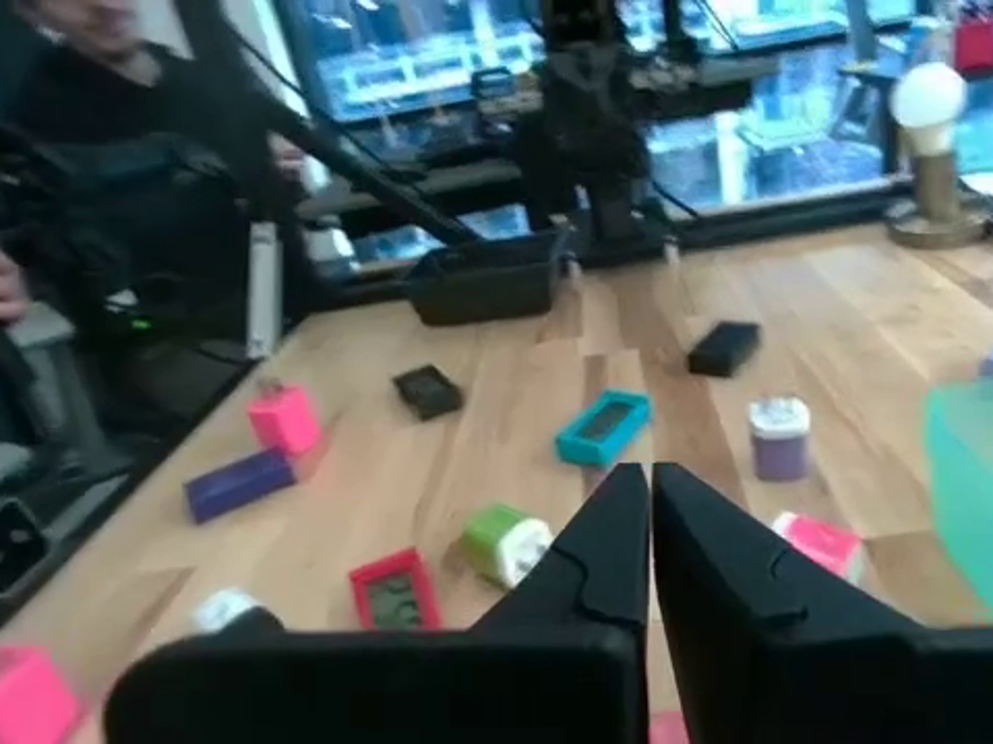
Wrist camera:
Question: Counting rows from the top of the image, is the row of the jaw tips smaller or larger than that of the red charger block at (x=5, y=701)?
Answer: smaller

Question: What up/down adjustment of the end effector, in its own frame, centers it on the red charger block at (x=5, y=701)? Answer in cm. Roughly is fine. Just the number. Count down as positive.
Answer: 16

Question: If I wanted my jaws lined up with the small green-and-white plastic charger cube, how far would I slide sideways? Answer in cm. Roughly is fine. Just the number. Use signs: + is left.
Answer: 5

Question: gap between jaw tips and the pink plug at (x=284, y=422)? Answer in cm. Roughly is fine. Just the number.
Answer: 42

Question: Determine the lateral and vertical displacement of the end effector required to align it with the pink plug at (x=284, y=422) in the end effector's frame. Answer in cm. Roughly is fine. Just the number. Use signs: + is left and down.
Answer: 23, 14

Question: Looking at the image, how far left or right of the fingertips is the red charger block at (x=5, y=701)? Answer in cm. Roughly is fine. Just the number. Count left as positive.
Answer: 25

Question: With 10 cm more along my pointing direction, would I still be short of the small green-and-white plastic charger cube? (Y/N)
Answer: Y

